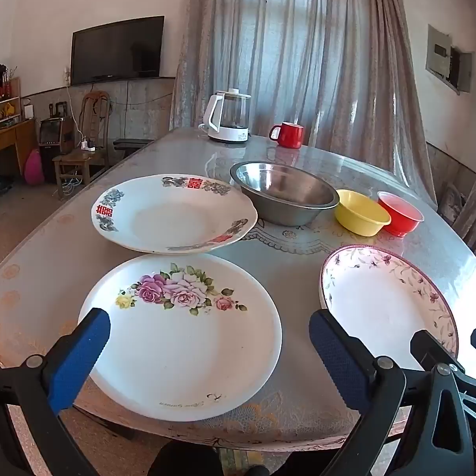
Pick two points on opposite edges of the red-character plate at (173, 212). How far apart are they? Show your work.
Real size ≈ 19.3 cm
Edge pixels: (90, 214), (257, 214)
Apparent size = 257 − 90 = 167 px
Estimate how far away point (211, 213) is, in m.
0.33
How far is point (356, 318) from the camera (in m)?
0.20
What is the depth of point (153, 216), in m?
0.32
